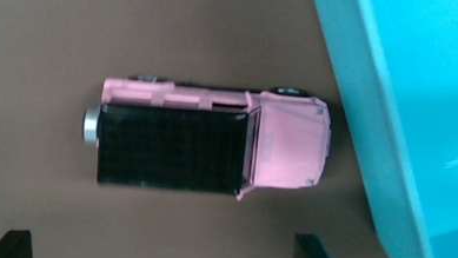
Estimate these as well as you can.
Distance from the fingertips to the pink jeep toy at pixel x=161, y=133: 7 cm.
